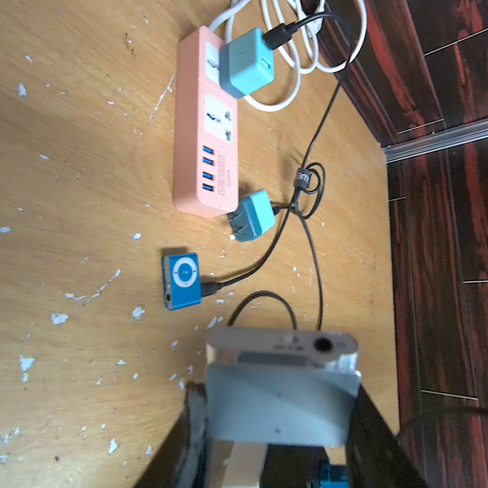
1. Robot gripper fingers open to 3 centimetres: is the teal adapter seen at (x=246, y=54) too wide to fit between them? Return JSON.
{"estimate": true}
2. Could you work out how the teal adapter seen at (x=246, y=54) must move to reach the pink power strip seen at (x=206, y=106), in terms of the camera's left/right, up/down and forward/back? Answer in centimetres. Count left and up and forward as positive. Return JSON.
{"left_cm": 3.4, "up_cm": -4.4, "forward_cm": -0.1}
